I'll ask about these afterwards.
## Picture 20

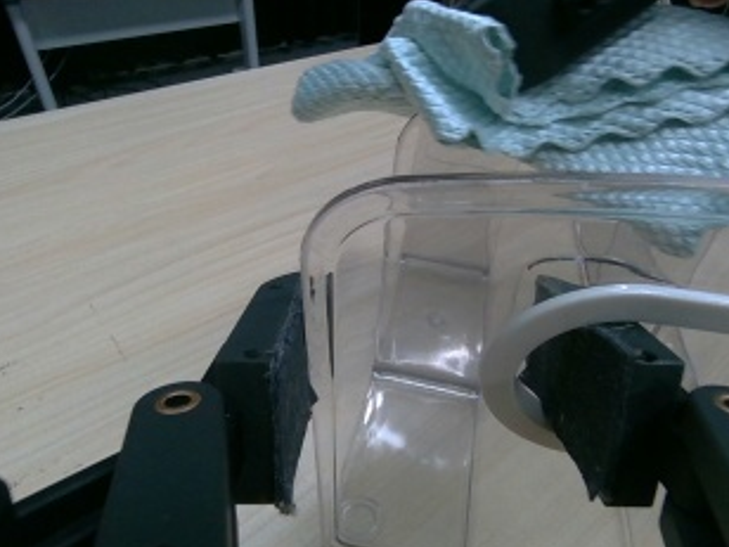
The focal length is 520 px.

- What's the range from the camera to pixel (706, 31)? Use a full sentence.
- In this image, the depth of pixel (706, 31) is roughly 11.7 cm.
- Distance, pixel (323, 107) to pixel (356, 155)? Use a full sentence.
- The straight-line distance between pixel (323, 107) and pixel (356, 155) is 23.3 cm.
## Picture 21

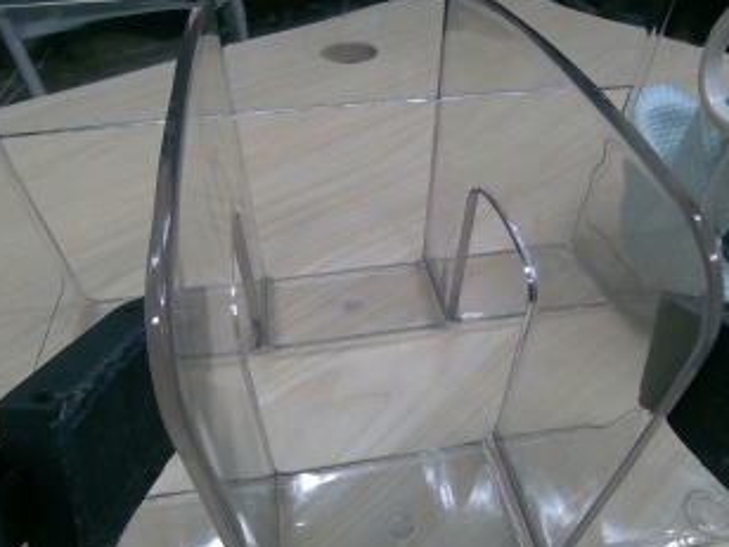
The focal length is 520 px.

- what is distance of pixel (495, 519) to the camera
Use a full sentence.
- The camera is separated from pixel (495, 519) by 16.5 cm.
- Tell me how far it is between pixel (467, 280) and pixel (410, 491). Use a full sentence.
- Pixel (410, 491) lies at a distance from pixel (467, 280) of about 10.5 cm.
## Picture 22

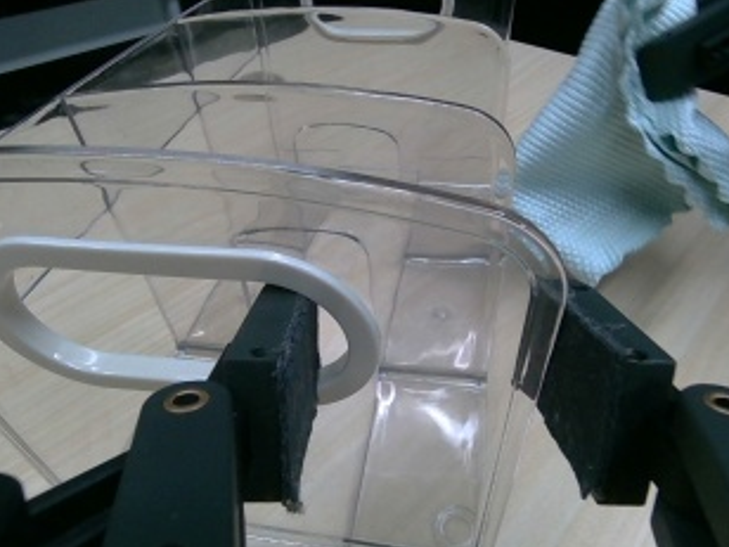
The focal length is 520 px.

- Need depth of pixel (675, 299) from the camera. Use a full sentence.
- From where the picture was taken, pixel (675, 299) is about 25.7 cm away.
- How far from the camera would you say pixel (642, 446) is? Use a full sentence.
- The distance between the lens and pixel (642, 446) is 7.0 cm.
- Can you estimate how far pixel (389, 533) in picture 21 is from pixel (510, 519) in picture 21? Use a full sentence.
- Pixel (510, 519) in picture 21 and pixel (389, 533) in picture 21 sit about 4.0 cm from each other.
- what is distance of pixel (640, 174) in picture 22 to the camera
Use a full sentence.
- As far as I can tell, pixel (640, 174) in picture 22 is 23.1 cm from the camera.
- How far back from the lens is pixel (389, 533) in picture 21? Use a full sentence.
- Pixel (389, 533) in picture 21 sits 16.4 cm from the camera.
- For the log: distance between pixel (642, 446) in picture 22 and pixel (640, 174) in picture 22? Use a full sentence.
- Measured point to point, pixel (642, 446) in picture 22 and pixel (640, 174) in picture 22 are 19.5 cm apart.
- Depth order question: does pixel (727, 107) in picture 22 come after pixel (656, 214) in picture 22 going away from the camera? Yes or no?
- Yes
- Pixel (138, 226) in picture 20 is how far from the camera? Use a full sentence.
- From where the picture was taken, pixel (138, 226) in picture 20 is about 30.3 cm away.
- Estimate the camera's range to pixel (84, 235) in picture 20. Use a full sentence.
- Pixel (84, 235) in picture 20 sits 29.5 cm from the camera.
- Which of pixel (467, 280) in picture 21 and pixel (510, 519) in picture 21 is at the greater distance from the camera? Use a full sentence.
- Of pixel (467, 280) in picture 21 and pixel (510, 519) in picture 21, the one sitting further away is pixel (467, 280) in picture 21.
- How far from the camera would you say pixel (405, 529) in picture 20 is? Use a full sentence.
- Relative to the camera, pixel (405, 529) in picture 20 sits at a depth of 17.5 cm.
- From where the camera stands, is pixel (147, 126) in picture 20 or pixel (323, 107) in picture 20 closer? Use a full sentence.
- The nearer to the camera, of pixel (147, 126) in picture 20 and pixel (323, 107) in picture 20, is pixel (323, 107) in picture 20.
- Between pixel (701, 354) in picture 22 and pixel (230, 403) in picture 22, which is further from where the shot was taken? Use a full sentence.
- Of the pair pixel (230, 403) in picture 22 and pixel (701, 354) in picture 22, the one farther out is pixel (701, 354) in picture 22.
